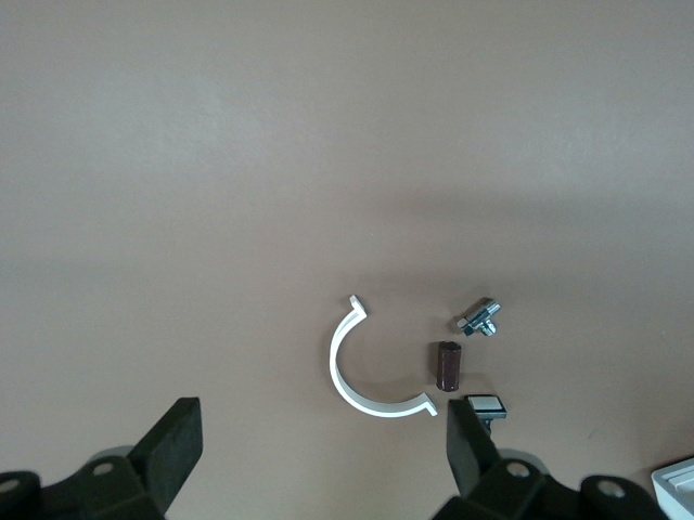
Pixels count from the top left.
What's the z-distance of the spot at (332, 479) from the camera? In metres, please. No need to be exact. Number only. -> 0.62
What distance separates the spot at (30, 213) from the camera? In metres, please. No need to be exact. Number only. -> 0.52
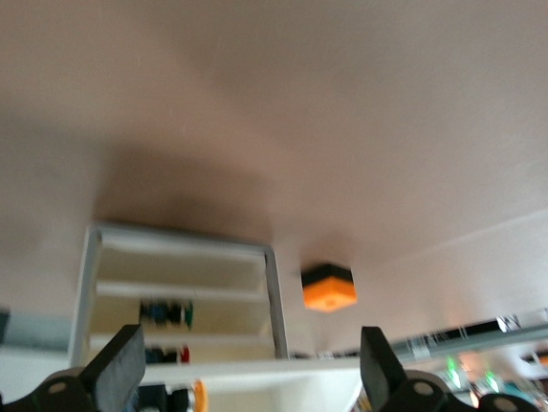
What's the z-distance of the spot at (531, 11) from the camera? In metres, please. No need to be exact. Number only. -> 0.30
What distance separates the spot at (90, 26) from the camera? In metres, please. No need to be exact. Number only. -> 0.28
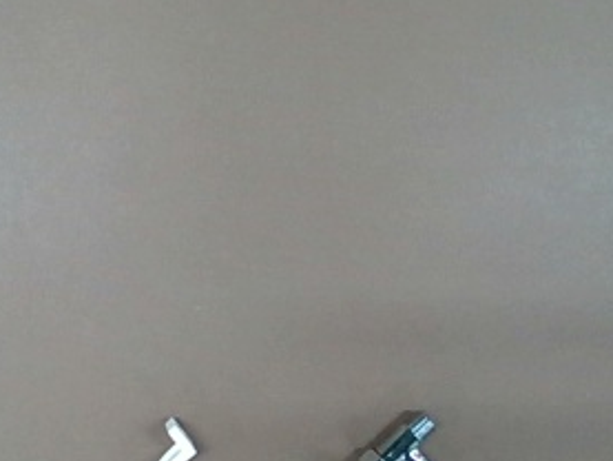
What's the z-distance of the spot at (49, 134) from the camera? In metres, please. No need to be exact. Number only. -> 0.60
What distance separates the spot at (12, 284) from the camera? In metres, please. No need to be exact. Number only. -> 0.60
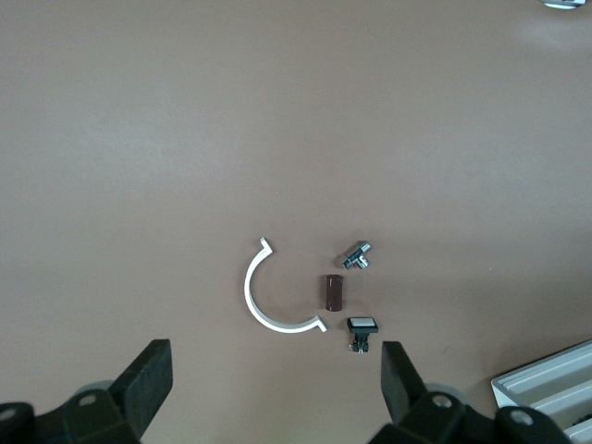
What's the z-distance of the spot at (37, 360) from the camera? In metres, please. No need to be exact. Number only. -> 0.63
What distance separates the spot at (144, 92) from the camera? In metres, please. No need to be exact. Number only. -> 0.59
